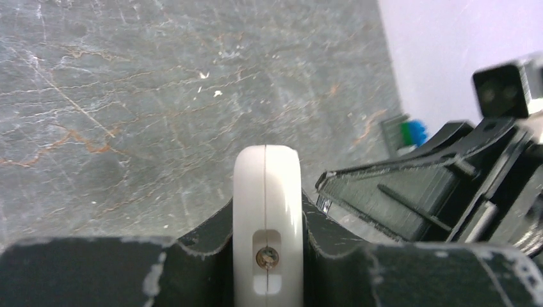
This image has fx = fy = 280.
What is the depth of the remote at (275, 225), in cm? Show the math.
True size ~ 1.7 cm
Edges: (232, 226), (302, 225)
Size in pixels = sqrt((302 - 232)**2 + (226 - 225)**2) = 70 px
Distance = focal length * true size / size in pixels = 280 * 1.7 / 70 = 6.8 cm
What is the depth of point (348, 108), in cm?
49.6
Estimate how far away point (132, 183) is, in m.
0.242
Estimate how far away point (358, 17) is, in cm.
59.0
